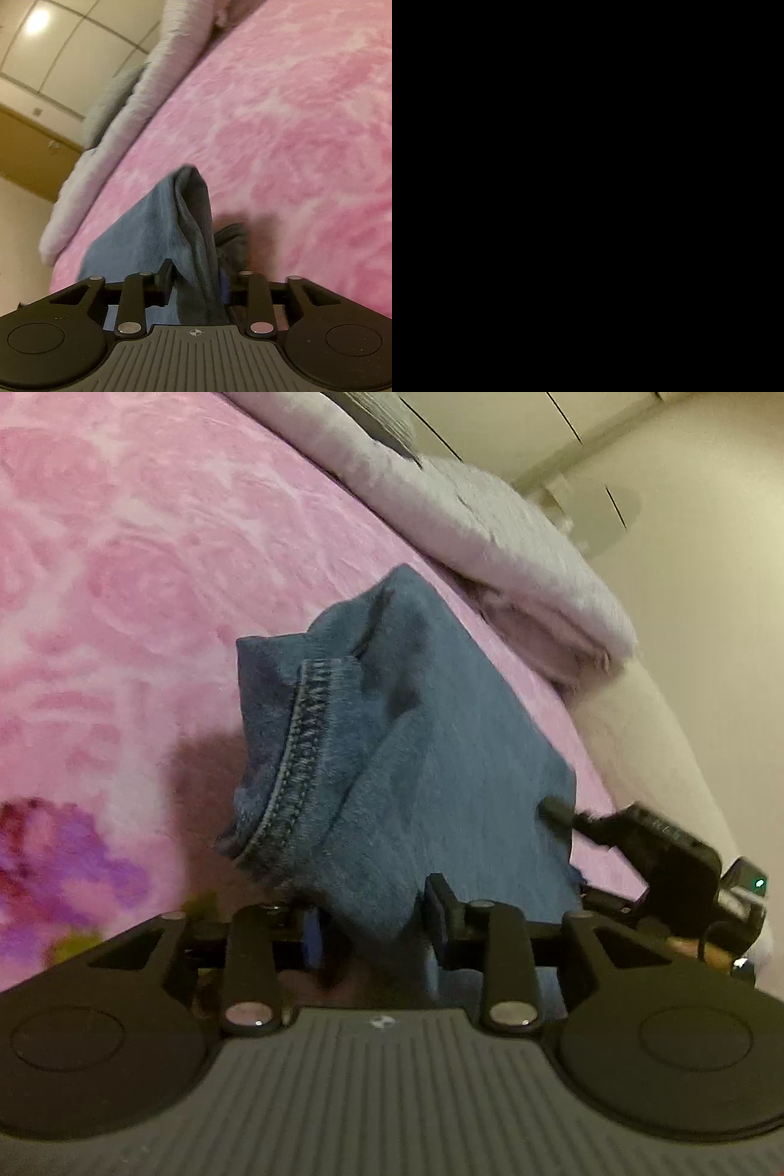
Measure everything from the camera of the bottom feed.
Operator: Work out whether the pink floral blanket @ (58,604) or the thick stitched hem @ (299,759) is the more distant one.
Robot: The pink floral blanket
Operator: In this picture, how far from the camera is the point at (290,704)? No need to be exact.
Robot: Around 13 centimeters
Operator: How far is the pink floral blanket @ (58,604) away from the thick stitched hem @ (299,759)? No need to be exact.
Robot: Around 15 centimeters
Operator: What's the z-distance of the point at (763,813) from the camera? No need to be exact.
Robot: Around 88 centimeters
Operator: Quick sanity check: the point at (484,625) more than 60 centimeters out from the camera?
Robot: Yes
